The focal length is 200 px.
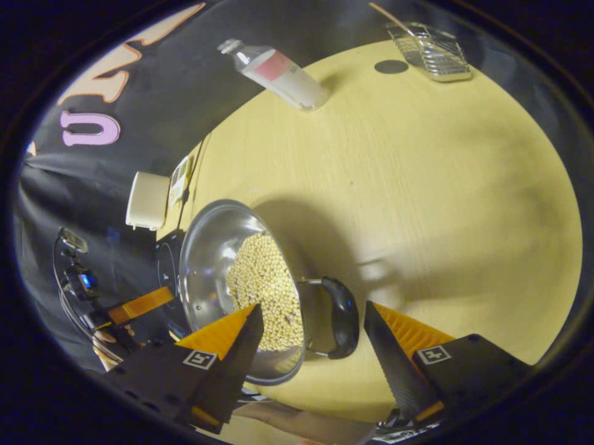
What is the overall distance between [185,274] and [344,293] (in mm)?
281

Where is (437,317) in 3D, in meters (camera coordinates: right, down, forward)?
(0.129, 0.101, 0.130)

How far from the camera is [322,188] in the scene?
0.768 ft

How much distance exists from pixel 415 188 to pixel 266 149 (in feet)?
0.809

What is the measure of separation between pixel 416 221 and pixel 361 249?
0.065 m

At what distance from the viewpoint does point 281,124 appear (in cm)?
30.4

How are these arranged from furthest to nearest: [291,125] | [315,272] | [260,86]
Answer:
1. [260,86]
2. [291,125]
3. [315,272]

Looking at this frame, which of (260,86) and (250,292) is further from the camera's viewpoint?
(260,86)

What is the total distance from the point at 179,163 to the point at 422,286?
810 millimetres

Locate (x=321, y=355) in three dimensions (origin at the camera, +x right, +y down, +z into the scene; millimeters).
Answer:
(27, 190, 195)

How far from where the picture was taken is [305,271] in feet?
0.751

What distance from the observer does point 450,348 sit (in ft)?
0.168

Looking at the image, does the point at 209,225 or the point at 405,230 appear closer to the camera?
the point at 405,230

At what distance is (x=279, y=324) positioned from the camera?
0.242m

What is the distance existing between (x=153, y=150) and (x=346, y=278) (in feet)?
2.304

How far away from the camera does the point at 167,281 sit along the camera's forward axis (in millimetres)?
441

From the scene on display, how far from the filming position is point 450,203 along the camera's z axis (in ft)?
0.468

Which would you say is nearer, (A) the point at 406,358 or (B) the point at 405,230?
(A) the point at 406,358

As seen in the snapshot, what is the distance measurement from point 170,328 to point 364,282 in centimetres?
65.1

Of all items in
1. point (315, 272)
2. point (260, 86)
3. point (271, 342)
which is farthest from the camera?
point (260, 86)

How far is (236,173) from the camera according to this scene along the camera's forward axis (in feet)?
1.186

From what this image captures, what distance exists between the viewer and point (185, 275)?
0.292m

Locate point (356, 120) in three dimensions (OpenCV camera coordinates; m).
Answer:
(0.074, -0.149, 0.216)
